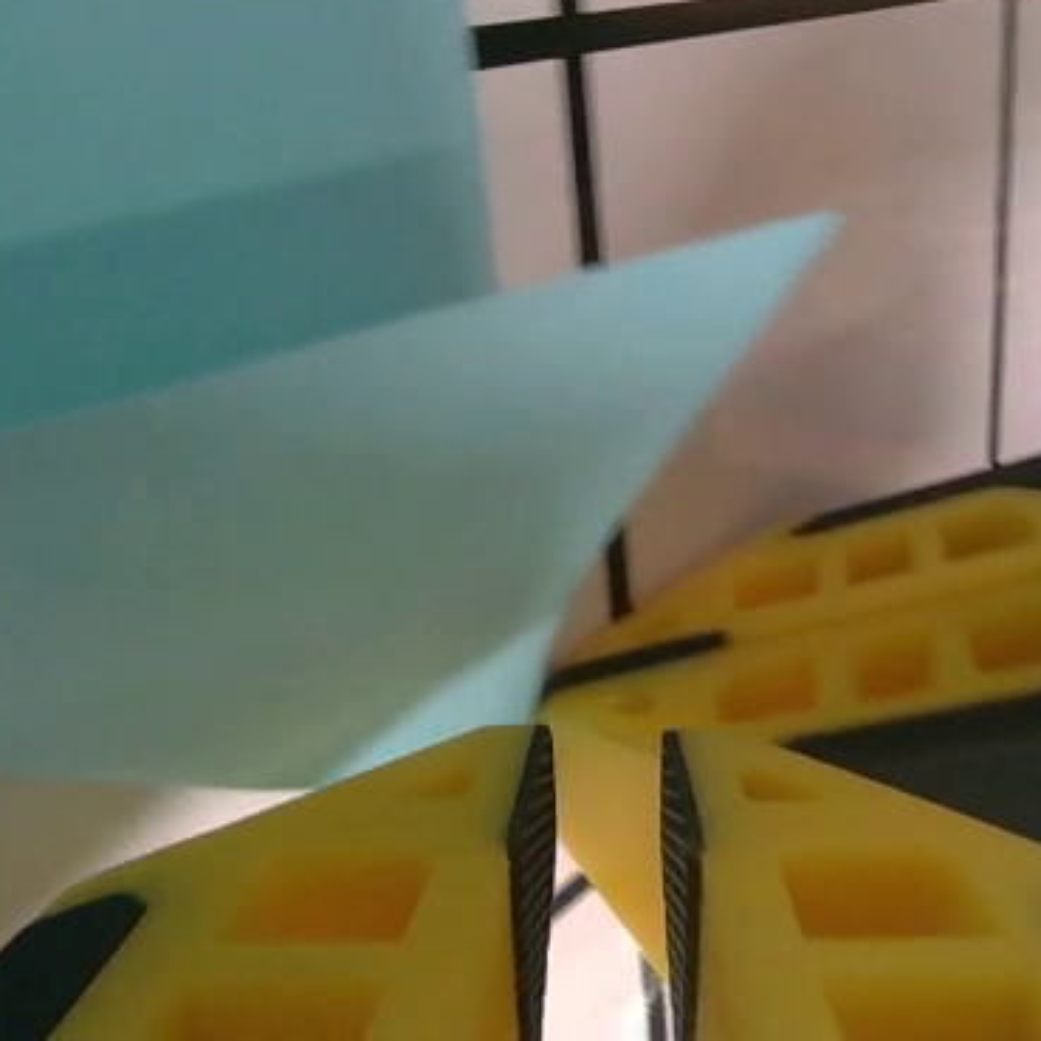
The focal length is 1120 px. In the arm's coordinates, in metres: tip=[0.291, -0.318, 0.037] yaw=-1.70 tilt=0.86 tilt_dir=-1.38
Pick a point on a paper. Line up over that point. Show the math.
Paper: pixel (280, 574)
Where the gripper would land: (410, 673)
Gap right in the picture ≈ -0.013 m
Gap up in the picture ≈ 0.014 m
Picture right, in the arm's axes = (cos(yaw), sin(yaw)) = (cos(-1.70), sin(-1.70)) = (-0.129, -0.992)
Picture up, in the arm's axes = (-sin(yaw), cos(yaw)) = (0.992, -0.129)
Move = gap right × picture right + gap up × picture up = -0.013 × (-0.129, -0.992) + 0.014 × (0.992, -0.129) = (0.016, 0.011) m
Goal = tip + move = (0.291, -0.318) + (0.016, 0.011) = (0.307, -0.307) m
Distance to move = √(0.016² + 0.011²) = 0.019 m
Lined up before moving (within 0.02 m)? 0.019 < 0.02, so yes
